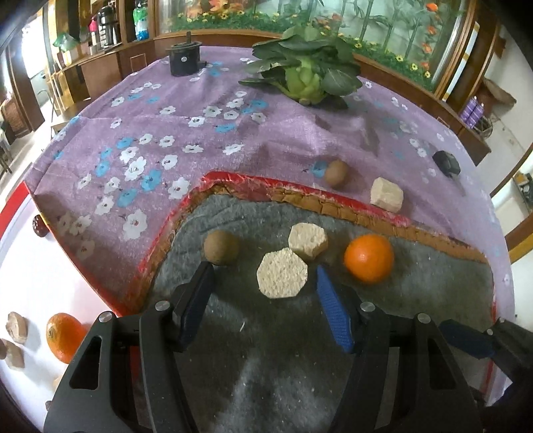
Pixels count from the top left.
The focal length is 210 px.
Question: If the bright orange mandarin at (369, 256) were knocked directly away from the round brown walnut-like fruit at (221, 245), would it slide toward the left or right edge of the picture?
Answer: right

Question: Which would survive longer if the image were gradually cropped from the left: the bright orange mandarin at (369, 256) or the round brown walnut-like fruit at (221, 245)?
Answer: the bright orange mandarin

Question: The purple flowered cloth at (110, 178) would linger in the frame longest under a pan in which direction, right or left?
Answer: left

